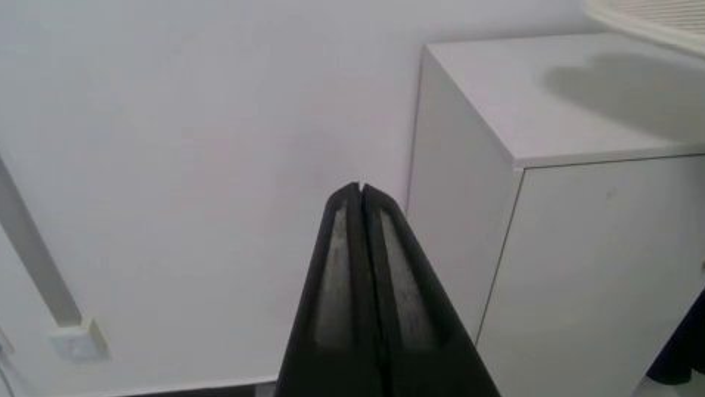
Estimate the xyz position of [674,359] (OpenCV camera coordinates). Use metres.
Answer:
(0.411, 0.206, 0.635)

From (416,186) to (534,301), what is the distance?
0.219m

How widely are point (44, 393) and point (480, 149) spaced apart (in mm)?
830

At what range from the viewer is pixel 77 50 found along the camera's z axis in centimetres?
47.8

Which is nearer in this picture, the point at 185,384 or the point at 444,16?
the point at 444,16

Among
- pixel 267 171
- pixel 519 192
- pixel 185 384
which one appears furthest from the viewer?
pixel 185 384

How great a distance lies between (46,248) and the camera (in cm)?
60.6

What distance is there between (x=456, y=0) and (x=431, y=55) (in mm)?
64

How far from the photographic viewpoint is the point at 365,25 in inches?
20.26

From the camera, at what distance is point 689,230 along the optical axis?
402 millimetres

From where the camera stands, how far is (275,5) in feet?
1.600

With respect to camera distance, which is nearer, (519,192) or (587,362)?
(519,192)

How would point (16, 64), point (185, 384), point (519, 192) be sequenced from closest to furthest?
point (519, 192), point (16, 64), point (185, 384)

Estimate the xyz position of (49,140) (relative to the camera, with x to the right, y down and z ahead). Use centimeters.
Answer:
(-34.2, -6.5, 52.6)

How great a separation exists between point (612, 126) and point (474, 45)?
191 mm

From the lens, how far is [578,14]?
0.543 m

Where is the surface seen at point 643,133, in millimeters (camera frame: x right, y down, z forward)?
(205, -45, 357)

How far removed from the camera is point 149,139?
1.786ft

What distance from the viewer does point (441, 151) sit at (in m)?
0.494

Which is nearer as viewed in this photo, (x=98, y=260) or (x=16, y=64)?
(x=16, y=64)

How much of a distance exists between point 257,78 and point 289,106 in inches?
1.89

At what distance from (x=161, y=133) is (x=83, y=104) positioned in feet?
0.278

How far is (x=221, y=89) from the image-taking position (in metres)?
0.526
